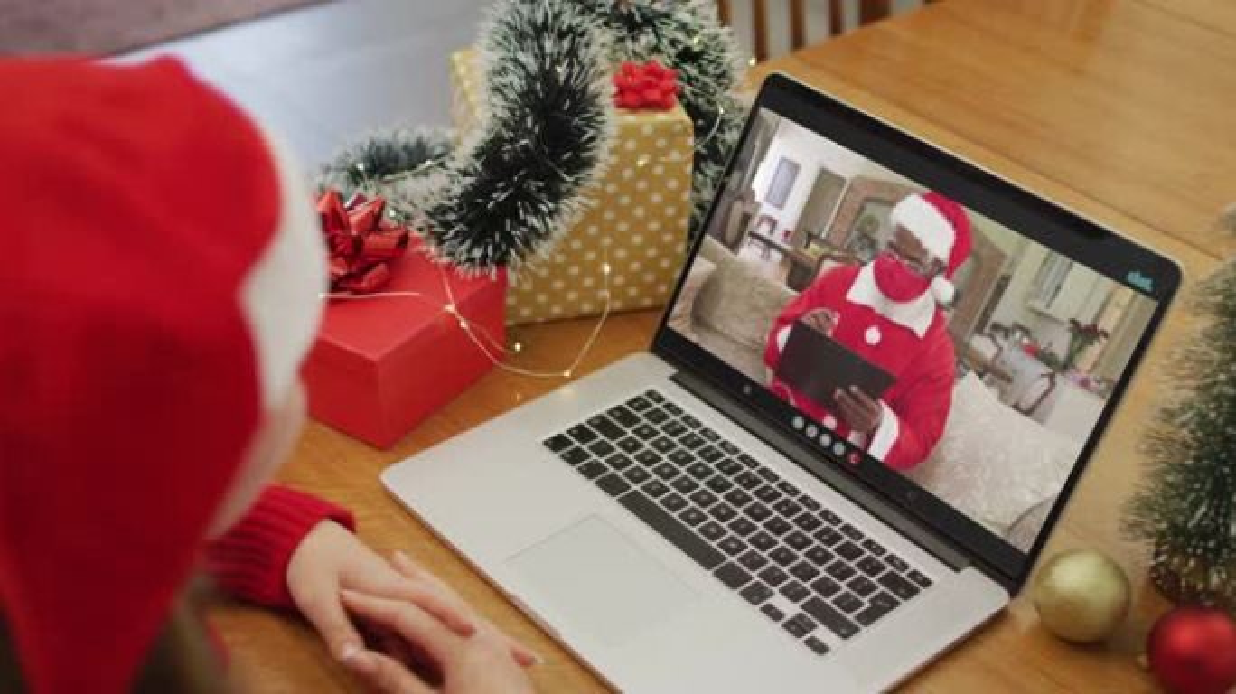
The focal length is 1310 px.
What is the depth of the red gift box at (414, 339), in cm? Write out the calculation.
Opposite edges: (313, 419), (505, 274)
Physical span ≈ 17.0 cm
Span in pixels = √((505 - 313)² + (419 - 274)²) = 241 px
Depth = focal length · physical span / span in pixels = 1310 · 17.0 / 241 = 92.4 cm
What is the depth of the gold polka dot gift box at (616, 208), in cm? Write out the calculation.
Opposite edges: (455, 52), (663, 305)
Physical span ≈ 25.7 cm
Span in pixels = √((663 - 455)² + (305 - 52)²) = 328 px
Depth = focal length · physical span / span in pixels = 1310 · 25.7 / 328 = 102.6 cm
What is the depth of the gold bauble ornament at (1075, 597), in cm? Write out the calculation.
Opposite edges: (1032, 596), (1131, 596)
Physical span ≈ 5.9 cm
Span in pixels = 1131 - 1032 = 99 px
Depth = focal length · physical span / span in pixels = 1310 · 5.9 / 99 = 78.1 cm
